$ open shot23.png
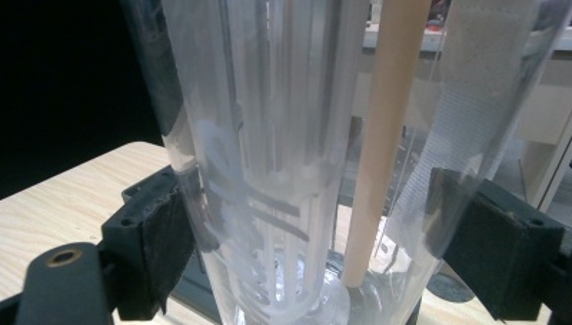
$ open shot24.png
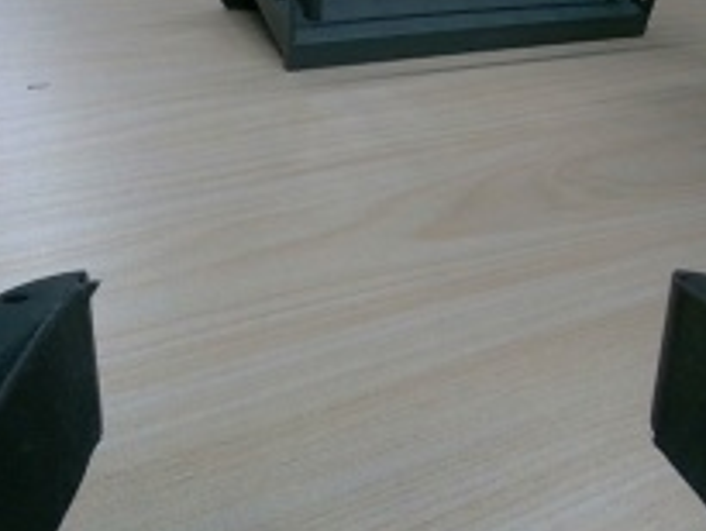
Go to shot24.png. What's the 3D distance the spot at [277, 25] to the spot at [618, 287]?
Around 21.5 cm, point to point.
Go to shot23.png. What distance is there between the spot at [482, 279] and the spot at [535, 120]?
About 151.8 cm.
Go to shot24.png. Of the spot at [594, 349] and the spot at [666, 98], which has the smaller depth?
Closer: the spot at [594, 349]
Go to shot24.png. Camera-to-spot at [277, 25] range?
Roughly 36.7 cm.
